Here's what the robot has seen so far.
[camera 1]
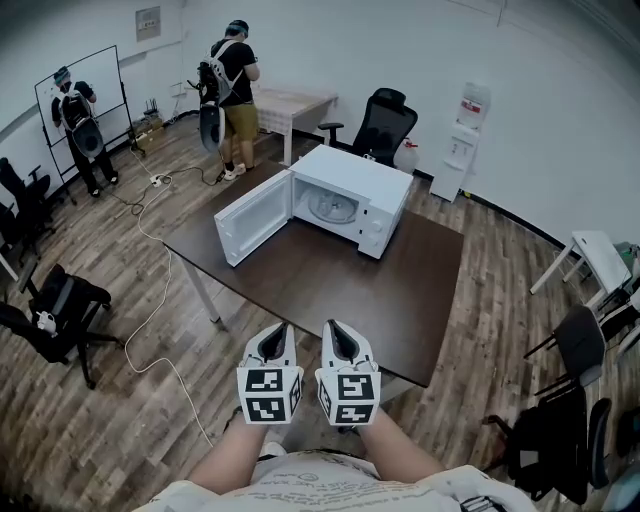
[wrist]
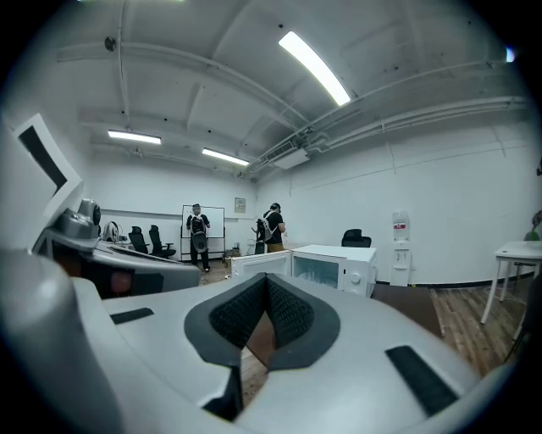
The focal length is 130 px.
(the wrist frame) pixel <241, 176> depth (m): 4.55
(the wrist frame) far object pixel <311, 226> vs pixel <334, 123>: pixel <311, 226>
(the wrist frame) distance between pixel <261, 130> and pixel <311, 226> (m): 2.60
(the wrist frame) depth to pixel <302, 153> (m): 2.78
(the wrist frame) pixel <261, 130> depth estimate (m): 2.68
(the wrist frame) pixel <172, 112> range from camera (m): 1.89
